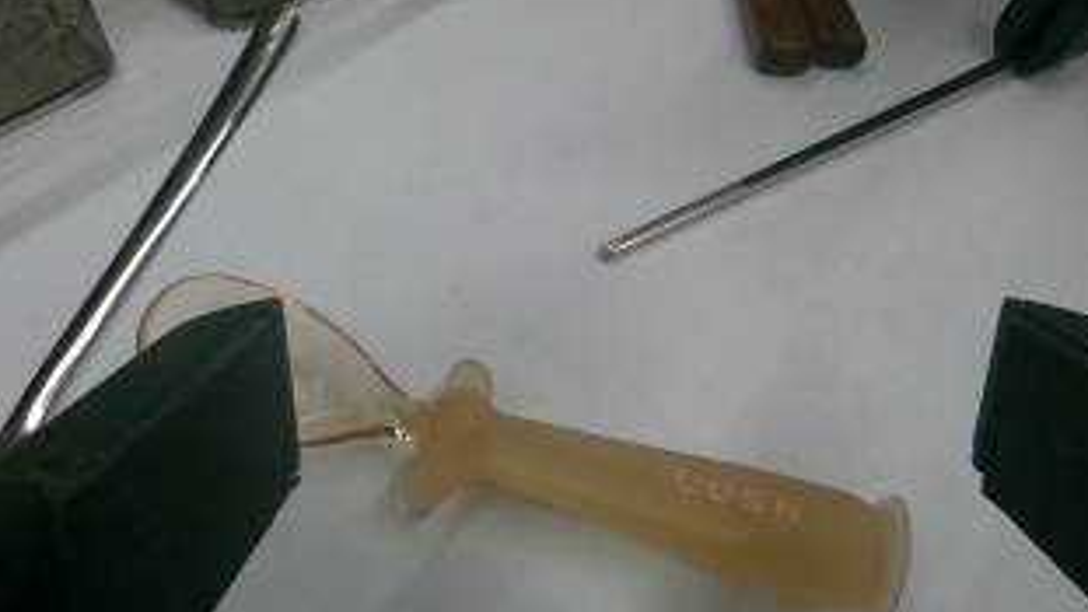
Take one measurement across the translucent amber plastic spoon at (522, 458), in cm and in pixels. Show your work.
True span ≈ 14.1 cm
Edges: (142, 331), (902, 586)
Apparent span = √((902 - 142)² + (586 - 331)²) = 802 px
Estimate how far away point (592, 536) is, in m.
0.13
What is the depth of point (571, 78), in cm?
21.0
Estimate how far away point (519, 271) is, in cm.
16.6
